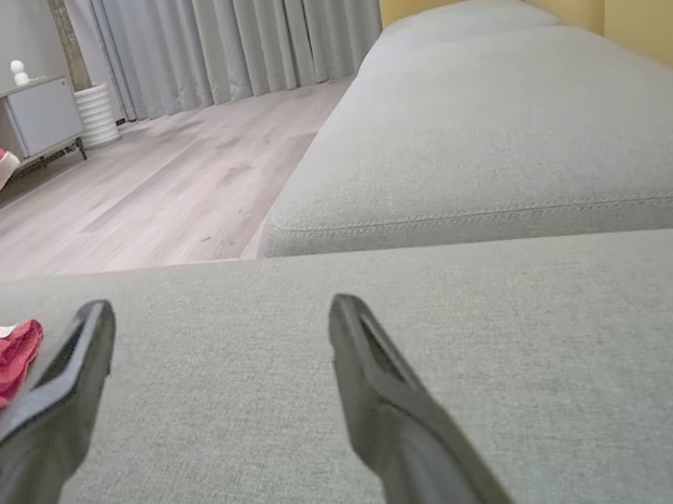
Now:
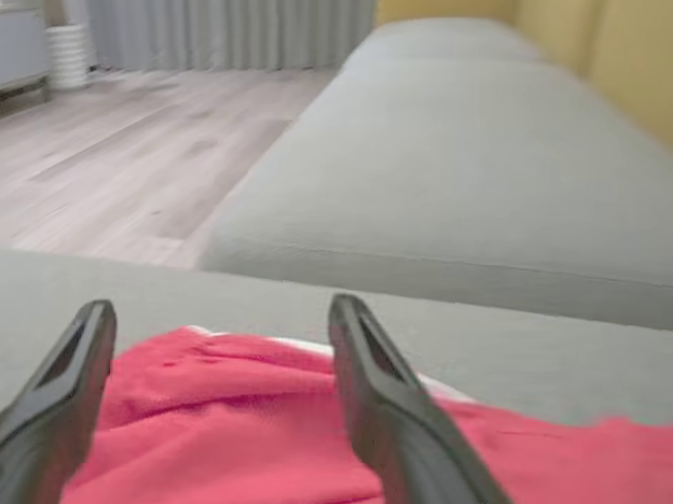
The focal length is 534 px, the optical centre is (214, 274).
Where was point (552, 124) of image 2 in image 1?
[570, 76]
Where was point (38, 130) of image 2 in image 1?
[82, 186]
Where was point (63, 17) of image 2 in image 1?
[86, 80]
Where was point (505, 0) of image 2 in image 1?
out of view
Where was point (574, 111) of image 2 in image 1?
[590, 61]
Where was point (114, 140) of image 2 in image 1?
[153, 181]
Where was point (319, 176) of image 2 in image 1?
[355, 162]
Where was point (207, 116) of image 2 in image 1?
[236, 143]
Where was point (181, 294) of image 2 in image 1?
[252, 273]
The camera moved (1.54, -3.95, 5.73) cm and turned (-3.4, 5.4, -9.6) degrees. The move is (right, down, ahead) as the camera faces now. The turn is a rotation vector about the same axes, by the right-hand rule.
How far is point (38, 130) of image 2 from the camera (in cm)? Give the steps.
Match in image 1: (82, 186)
Lens distortion: small
Corrected for the turn = (82, 186) rotated by (3.4, -5.4, 9.6) degrees = (45, 124)
Disparity in x = 45 - 38 = 7 px, too small to triangulate
Depth by eye ≈ 244.5 cm
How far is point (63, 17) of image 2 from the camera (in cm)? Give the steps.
Match in image 1: (86, 80)
Lens distortion: small
Corrected for the turn = (86, 80) rotated by (3.4, -5.4, 9.6) degrees = (67, 14)
Disparity in x = 67 - 63 = 4 px, too small to triangulate
Depth by eye ≈ 321.6 cm
